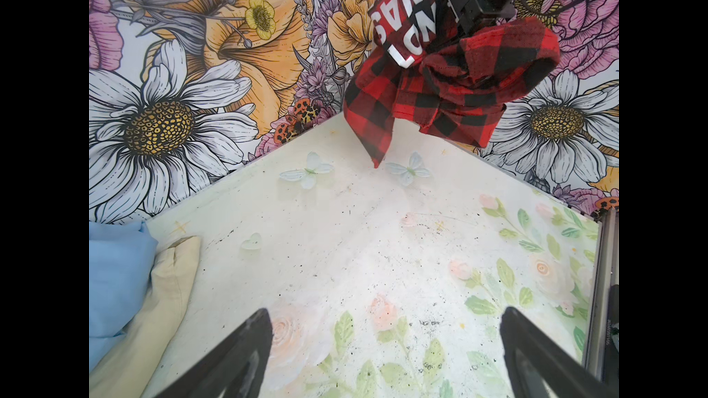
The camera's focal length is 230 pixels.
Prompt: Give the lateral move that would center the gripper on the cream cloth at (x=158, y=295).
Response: 31.7cm to the left.

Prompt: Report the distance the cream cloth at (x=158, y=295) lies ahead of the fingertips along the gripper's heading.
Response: ~17.1cm.

